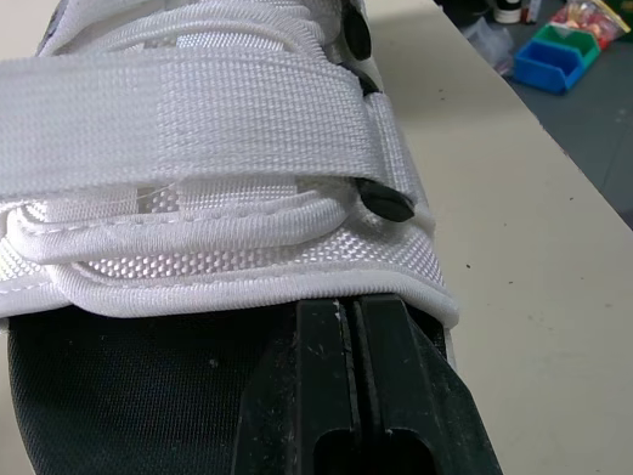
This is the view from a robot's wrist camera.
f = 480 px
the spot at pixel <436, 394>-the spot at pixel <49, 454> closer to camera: The spot at pixel <436, 394>
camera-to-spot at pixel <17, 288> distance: 9.0 centimetres
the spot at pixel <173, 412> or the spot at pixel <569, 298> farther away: The spot at pixel <569, 298>
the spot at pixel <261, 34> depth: 9.7 centimetres
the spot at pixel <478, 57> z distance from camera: 22.8 centimetres
